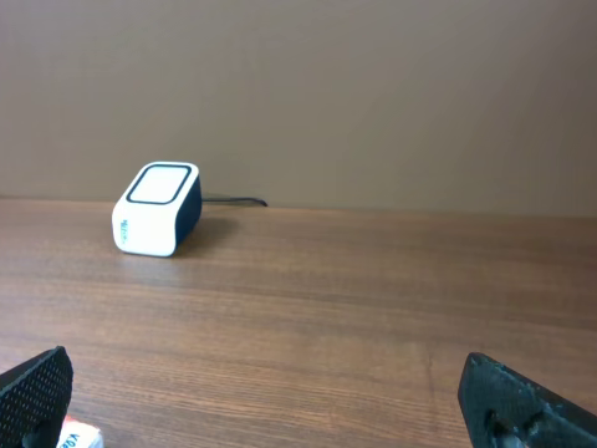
Q: What's the z-distance of the spot at (x=81, y=342) from the camera?
A: About 361 mm.
Q: distance from camera to the spot at (x=332, y=98)?
A: The camera is 557 mm from the spot at (x=332, y=98).
Q: For this image, determine the depth of the spot at (x=412, y=171).
A: Its depth is about 593 mm.
Q: What distance is the spot at (x=32, y=215) from the camera at?
A: That's 618 mm.
Q: The spot at (x=110, y=74) to the spot at (x=412, y=171), how far?
A: Estimated: 463 mm.
Q: Need depth of the spot at (x=110, y=74) from the camera.
A: About 570 mm from the camera.
Q: What's the range from the camera to the spot at (x=239, y=24)?
A: It's 524 mm away.
